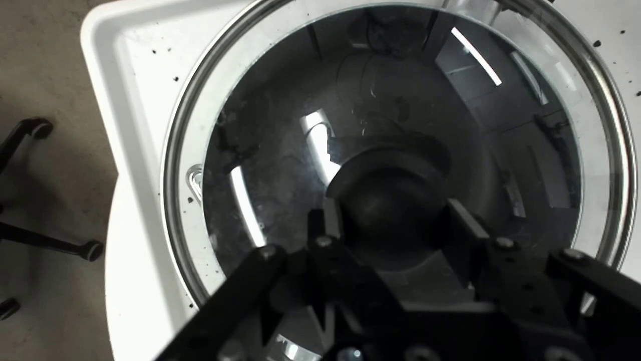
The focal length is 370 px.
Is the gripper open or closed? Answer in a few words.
Open, around the lid's knob
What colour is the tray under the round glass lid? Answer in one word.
White
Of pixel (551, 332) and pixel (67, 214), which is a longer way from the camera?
pixel (67, 214)
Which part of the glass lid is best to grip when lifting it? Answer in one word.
Knob
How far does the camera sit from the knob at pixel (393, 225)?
~0.153 m
